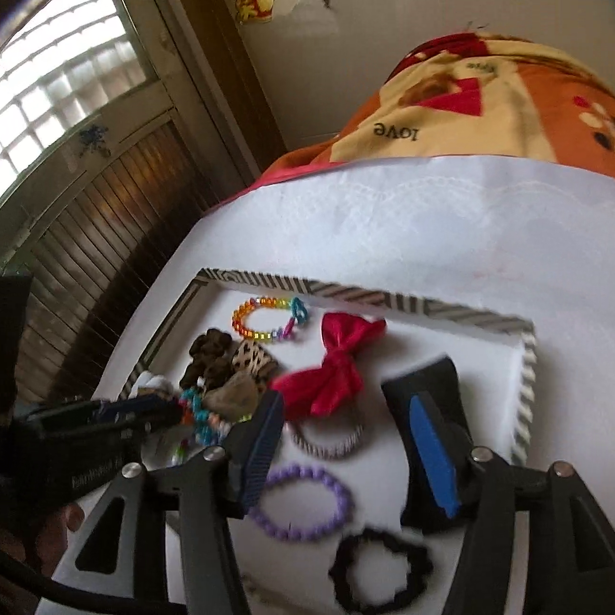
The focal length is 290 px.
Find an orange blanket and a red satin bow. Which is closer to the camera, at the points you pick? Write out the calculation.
Orange blanket: at (461, 92), depth ≈ 26.2 cm
Red satin bow: at (319, 391), depth ≈ 18.7 cm
Compare the depths: 18.7 < 26.2
Answer: red satin bow
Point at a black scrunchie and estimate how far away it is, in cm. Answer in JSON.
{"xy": [419, 560], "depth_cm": 12.4}
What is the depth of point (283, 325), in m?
0.27
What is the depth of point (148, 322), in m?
0.33
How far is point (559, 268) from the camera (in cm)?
19.7
